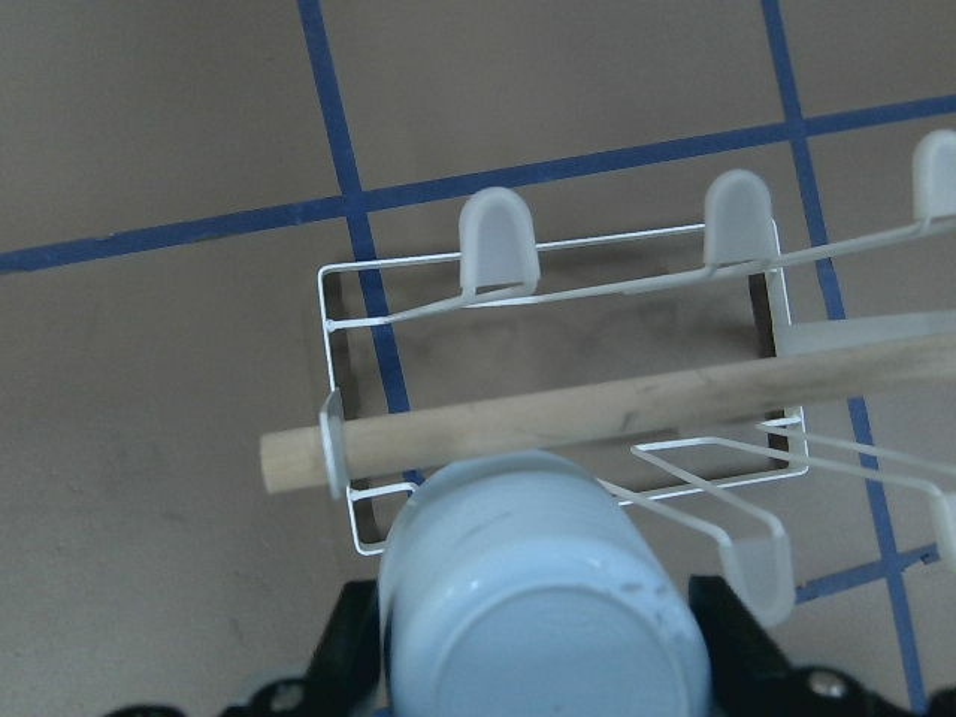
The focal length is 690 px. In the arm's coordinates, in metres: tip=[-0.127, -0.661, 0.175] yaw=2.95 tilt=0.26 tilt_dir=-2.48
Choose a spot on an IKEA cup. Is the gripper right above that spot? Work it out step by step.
IKEA cup: pixel (538, 599)
Where the gripper would land: (532, 608)
Gap right in the picture ~ -0.007 m
Gap up in the picture ~ 0.010 m
Picture right, in the arm's axes = (cos(yaw), sin(yaw)) = (cos(2.95), sin(2.95)) = (-0.982, 0.190)
Picture up, in the arm's axes = (-sin(yaw), cos(yaw)) = (-0.190, -0.982)
Move = gap right * picture right + gap up * picture up = -0.007 * (-0.982, 0.190) + 0.010 * (-0.190, -0.982) = (0.005, -0.011) m
Goal = tip + move = (-0.127, -0.661) + (0.005, -0.011) = (-0.122, -0.672) m
Distance to move = sqrt(0.005**2 + (-0.011)**2) = 0.012 m
Lined up (within 0.02 m)? 0.012 < 0.02, so yes
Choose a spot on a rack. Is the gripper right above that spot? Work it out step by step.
Rack: pixel (523, 247)
Where the gripper would land: (532, 608)
Gap right in the picture ~ 0.002 m
Gap up in the picture ~ 0.087 m
Picture right, in the arm's axes = (cos(yaw), sin(yaw)) = (cos(2.95), sin(2.95)) = (-0.982, 0.190)
Picture up, in the arm's axes = (-sin(yaw), cos(yaw)) = (-0.190, -0.982)
Move = gap right * picture right + gap up * picture up = 0.002 * (-0.982, 0.190) + 0.087 * (-0.190, -0.982) = (-0.018, -0.085) m
Goal = tip + move = (-0.127, -0.661) + (-0.018, -0.085) = (-0.145, -0.746) m
Distance to move = sqrt((-0.018)**2 + (-0.085)**2) = 0.087 m
Lined up (within 0.02 m)? 0.087 >= 0.02, so no
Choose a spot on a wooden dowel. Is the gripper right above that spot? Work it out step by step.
Wooden dowel: pixel (598, 411)
Where the gripper would land: (532, 608)
Gap right in the picture ~ 0.016 m
Gap up in the picture ~ 0.045 m
Picture right, in the arm's axes = (cos(yaw), sin(yaw)) = (cos(2.95), sin(2.95)) = (-0.982, 0.190)
Picture up, in the arm's axes = (-sin(yaw), cos(yaw)) = (-0.190, -0.982)
Move = gap right * picture right + gap up * picture up = 0.016 * (-0.982, 0.190) + 0.045 * (-0.190, -0.982) = (-0.024, -0.041) m
Goal = tip + move = (-0.127, -0.661) + (-0.024, -0.041) = (-0.151, -0.702) m
Distance to move = sqrt((-0.024)**2 + (-0.041)**2) = 0.048 m
Lined up (within 0.02 m)? 0.048 >= 0.02, so no
